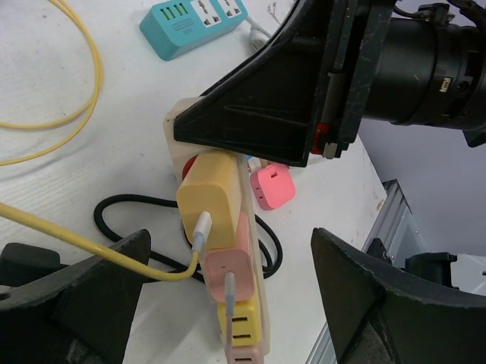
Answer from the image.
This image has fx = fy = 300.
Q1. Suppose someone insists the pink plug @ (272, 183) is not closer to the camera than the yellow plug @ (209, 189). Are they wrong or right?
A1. right

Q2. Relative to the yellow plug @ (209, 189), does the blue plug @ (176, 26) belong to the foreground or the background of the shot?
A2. the background

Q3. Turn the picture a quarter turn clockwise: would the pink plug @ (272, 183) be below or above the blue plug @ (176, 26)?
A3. below

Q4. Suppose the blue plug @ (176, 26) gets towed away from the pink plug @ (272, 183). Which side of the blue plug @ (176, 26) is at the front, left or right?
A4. left

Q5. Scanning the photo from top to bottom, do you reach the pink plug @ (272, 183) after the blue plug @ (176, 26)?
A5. yes

